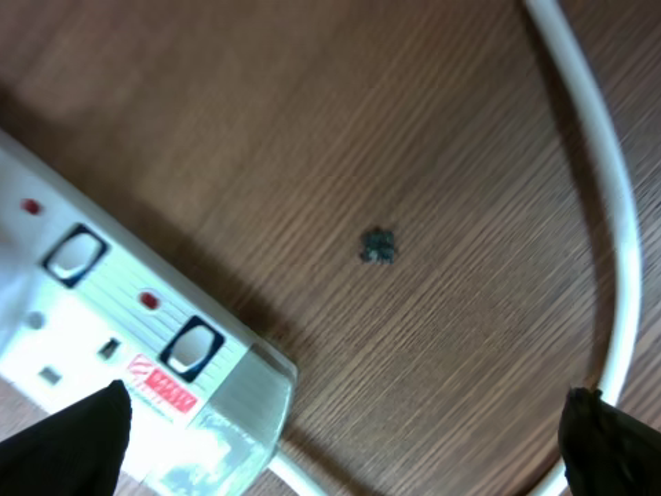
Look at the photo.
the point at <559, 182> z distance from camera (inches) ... 7
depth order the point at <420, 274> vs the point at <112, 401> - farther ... point at <420, 274>
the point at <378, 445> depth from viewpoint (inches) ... 7
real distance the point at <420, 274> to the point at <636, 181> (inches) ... 4
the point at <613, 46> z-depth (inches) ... 7
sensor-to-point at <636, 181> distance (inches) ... 7
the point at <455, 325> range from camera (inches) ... 7
